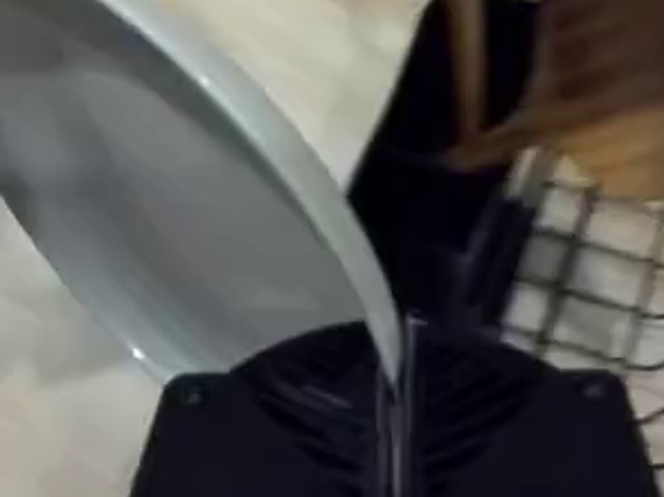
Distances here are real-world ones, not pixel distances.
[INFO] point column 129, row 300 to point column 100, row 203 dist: 0.032 metres.
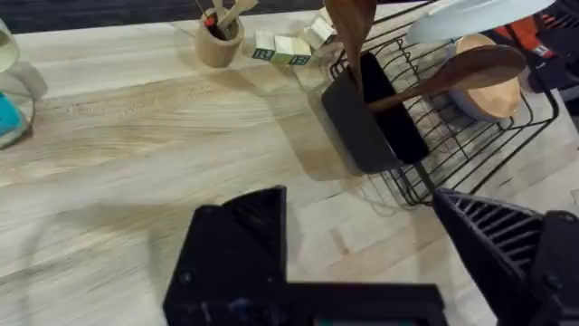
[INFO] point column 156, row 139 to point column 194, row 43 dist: 0.157 metres.
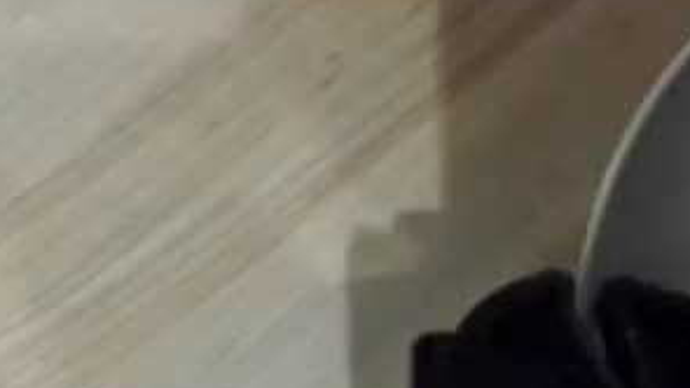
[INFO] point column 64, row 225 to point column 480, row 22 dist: 0.106 metres.
